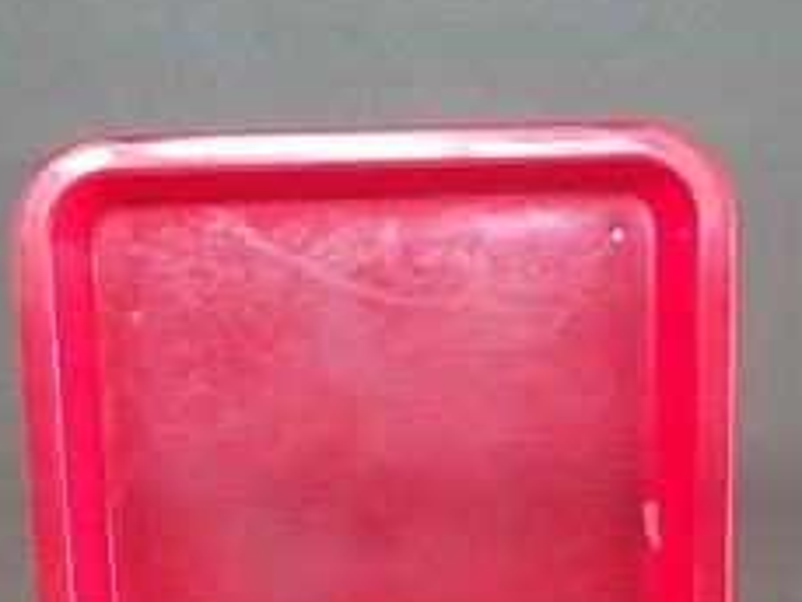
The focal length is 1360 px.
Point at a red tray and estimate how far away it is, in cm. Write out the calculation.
Position in the image: (379, 400)
Edges: (40, 553), (726, 553)
Size in the image = 726 - 40 = 686 px
Real size ≈ 26.7 cm
Depth = focal length × real size / size in the image = 1360 × 26.7 / 686 = 52.9 cm
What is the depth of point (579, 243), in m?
0.527
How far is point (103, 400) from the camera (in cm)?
53.9
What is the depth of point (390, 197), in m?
0.524
